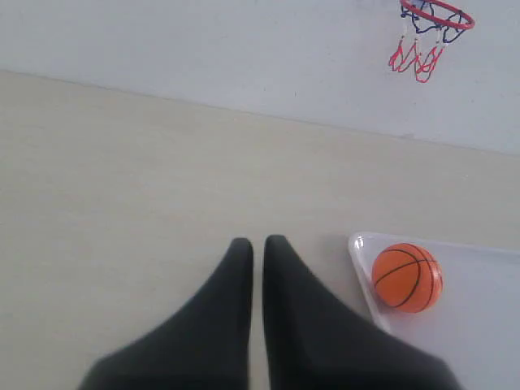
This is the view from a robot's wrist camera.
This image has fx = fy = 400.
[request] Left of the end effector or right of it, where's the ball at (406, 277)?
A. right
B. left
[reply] A
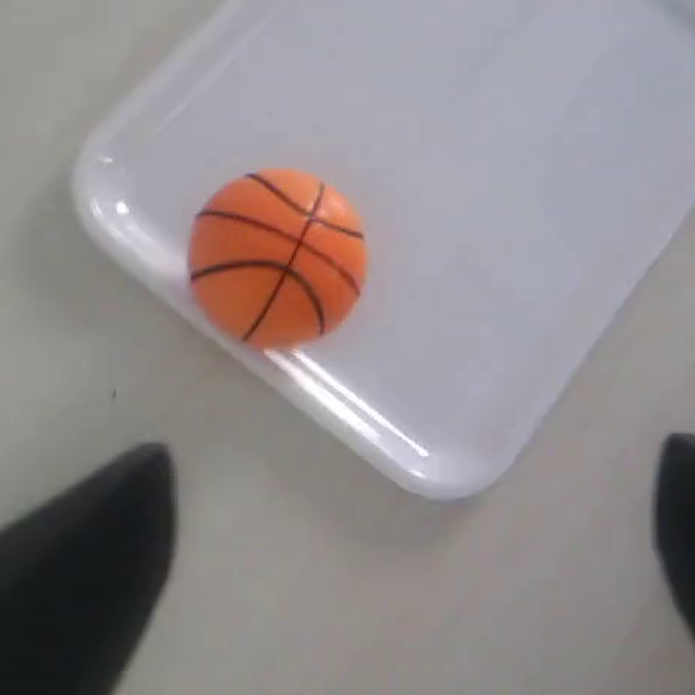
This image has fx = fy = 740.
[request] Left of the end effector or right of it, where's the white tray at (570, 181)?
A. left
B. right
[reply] B
